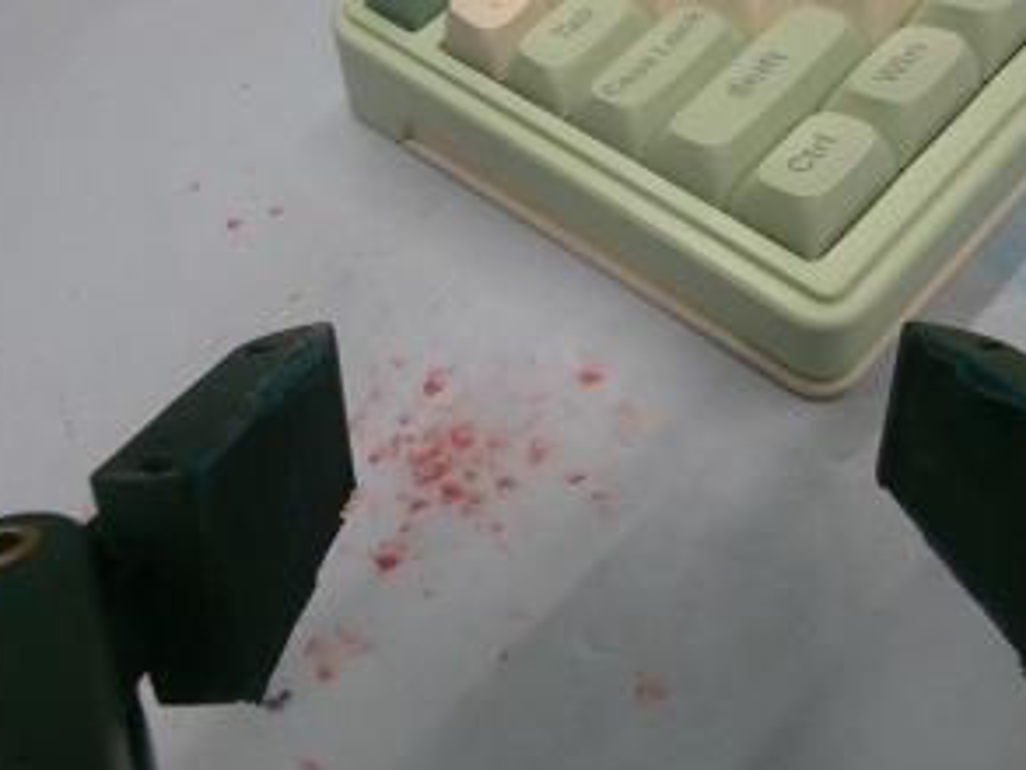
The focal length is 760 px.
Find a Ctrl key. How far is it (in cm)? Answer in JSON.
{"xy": [828, 169], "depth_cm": 11.7}
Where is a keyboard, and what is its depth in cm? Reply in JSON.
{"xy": [775, 152], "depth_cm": 12.1}
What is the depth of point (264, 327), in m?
0.172
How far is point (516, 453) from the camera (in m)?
0.141
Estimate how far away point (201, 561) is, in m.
0.072
